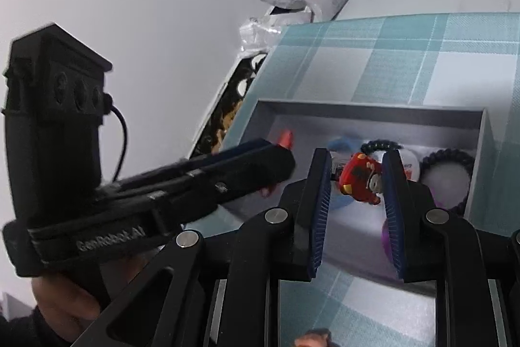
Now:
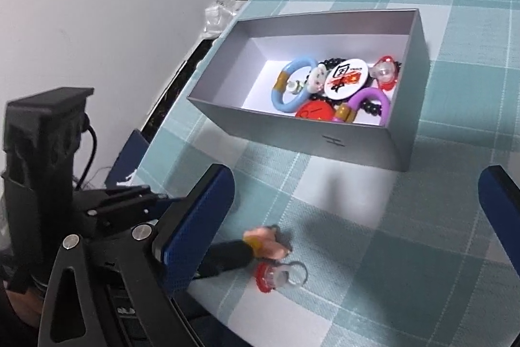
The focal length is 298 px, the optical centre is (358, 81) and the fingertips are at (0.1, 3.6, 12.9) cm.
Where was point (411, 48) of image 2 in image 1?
[481, 157]
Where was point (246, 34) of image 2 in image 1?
[272, 111]
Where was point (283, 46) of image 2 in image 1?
[318, 125]
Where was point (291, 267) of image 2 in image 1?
out of view
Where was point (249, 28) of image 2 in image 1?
[274, 106]
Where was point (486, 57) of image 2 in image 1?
out of view
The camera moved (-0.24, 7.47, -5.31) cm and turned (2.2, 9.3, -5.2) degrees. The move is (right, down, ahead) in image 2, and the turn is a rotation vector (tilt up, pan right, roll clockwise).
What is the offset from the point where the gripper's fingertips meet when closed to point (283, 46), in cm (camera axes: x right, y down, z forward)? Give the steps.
Match in image 1: (318, 125)
Lens distortion: small
Corrected for the turn = (318, 125) rotated by (-2.2, -9.3, 5.2) degrees = (262, 132)
Disparity in y = 132 − 46 = 86 px
Pixels from centre = 132 − 81 = 51 px
Depth = (focal length × move down − pixels from centre × move ahead) / disparity = (298 × 7.47 − 51 × (-5.31)) / 86 = (2226.06 − (-270.81)) / 86 = 2496.87 / 86 = 29.0 cm
Right of the camera ≈ -7.5 cm
Down from the camera ≈ -3.5 cm
Offset = (right, down, depth) − fingertips = (-7.5, -3.5, 29.0) − (0.1, 3.6, 12.9) = (-7.6, -7.1, 16.1) cm
Between the fingers? no
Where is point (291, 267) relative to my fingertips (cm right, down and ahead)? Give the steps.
Match in image 1: out of view, so can't triangulate
Estimated depth ≈ 17.5 cm
Right of the camera ≈ -4.6 cm
Down from the camera ≈ 13.0 cm
Offset = (right, down, depth) − fingertips = (-4.6, 13.0, 17.5) − (0.1, 3.6, 12.9) = (-4.7, 9.4, 4.6) cm
Between the fingers? no
